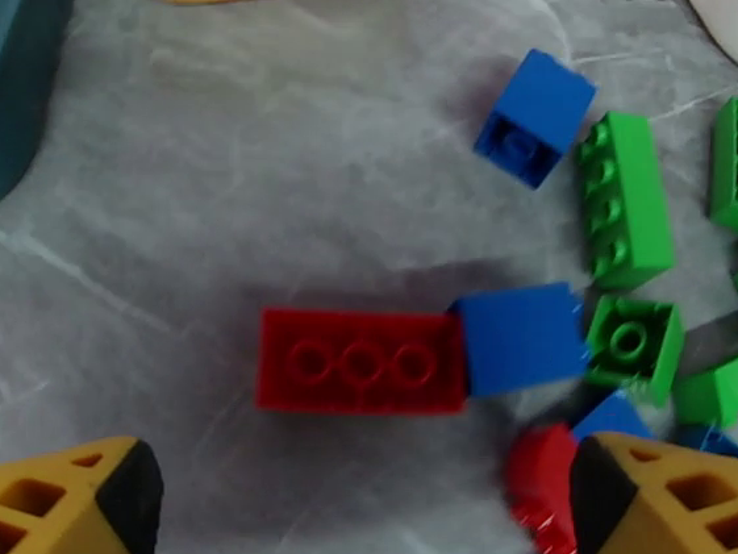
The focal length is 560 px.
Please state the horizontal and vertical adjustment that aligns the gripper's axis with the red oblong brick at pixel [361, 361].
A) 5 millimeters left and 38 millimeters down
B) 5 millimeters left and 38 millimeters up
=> A
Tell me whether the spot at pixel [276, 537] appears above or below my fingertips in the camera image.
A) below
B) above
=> A
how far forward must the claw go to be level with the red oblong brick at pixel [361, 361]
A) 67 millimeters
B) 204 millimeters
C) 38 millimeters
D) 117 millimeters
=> A
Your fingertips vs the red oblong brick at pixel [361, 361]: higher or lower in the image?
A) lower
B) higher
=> A
